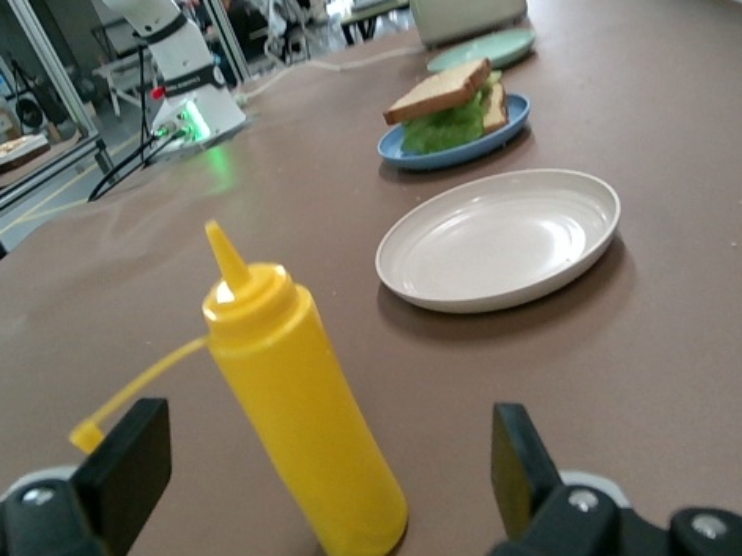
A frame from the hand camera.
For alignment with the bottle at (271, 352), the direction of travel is left.
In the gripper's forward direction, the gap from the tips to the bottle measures 72mm.
